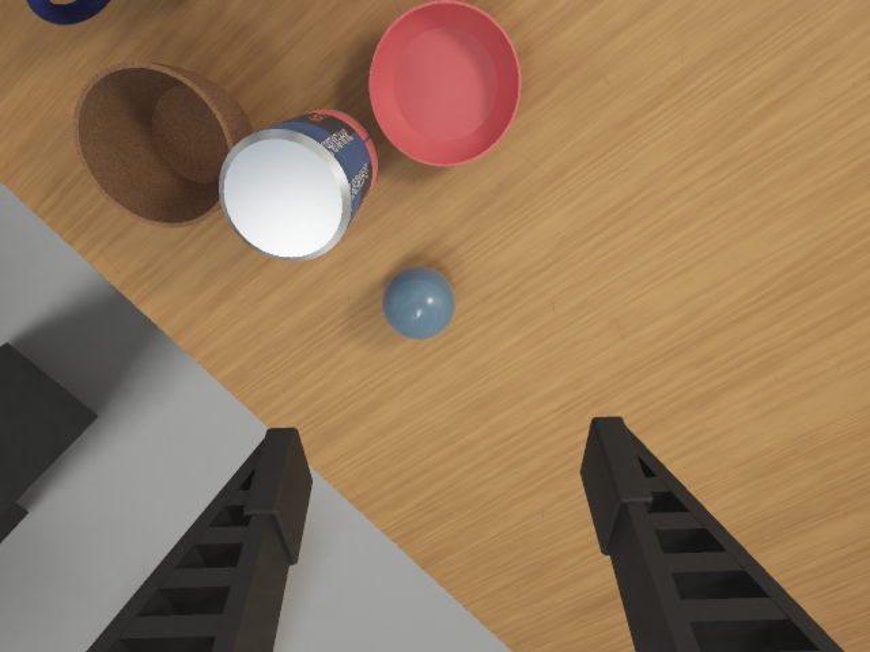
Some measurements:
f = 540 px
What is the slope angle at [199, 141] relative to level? Around 0°.
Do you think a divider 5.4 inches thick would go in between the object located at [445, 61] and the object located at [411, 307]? No.
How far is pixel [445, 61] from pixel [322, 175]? Around 5.4 inches.
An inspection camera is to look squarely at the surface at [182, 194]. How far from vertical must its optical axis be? Around 78°.
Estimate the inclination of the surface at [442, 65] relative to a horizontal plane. Around 0°.
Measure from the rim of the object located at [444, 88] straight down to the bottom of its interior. Around 0.9 inches.
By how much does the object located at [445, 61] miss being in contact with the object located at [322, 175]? Around 0.5 inches.
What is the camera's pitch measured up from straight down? Around 26°.
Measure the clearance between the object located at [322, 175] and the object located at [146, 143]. Around 0.4 inches.
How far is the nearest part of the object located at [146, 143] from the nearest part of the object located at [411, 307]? Around 4.6 inches.
